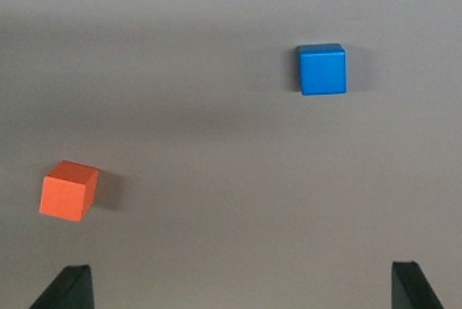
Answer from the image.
[request] sideways move needed to align with the blue block? Round it. Say it as you would aloud.
[reply] six centimetres to the right
[request] How far ahead of your fingertips is the blue block, counting only the way the gripper faces? Round it. Say it as you would aloud.
[reply] forty centimetres
[request] What vertical offset, in the gripper frame, lies between the blue block and the gripper's approach axis? Round it. Say it as you would aloud.
[reply] four centimetres up
